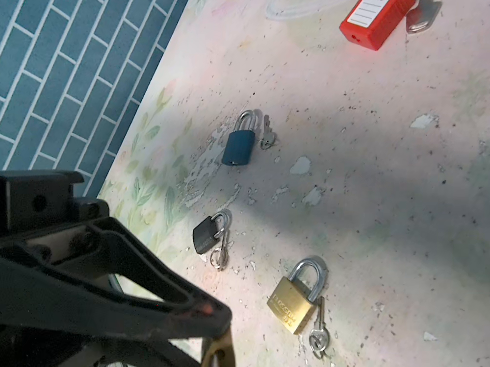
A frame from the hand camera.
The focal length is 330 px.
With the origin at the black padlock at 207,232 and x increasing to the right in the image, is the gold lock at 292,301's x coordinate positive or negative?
positive
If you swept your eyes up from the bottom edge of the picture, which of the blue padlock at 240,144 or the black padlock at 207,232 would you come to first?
the black padlock
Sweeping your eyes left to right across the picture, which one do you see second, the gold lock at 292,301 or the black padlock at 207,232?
the gold lock
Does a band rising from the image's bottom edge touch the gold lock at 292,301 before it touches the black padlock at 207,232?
yes
